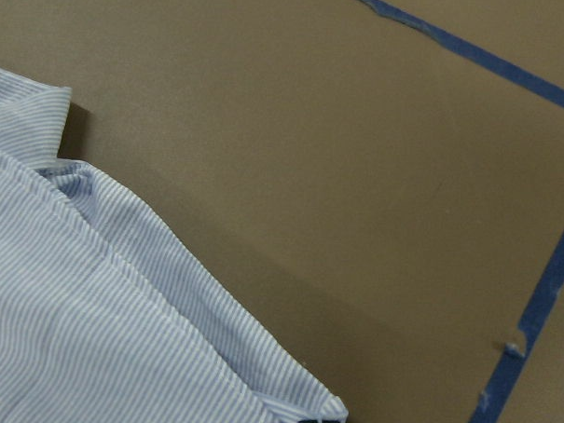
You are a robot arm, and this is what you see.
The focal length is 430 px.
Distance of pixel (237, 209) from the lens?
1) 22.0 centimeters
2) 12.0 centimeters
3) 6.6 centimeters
1
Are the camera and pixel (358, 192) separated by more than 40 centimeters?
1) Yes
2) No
2
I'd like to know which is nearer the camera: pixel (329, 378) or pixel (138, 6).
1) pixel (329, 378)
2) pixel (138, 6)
1
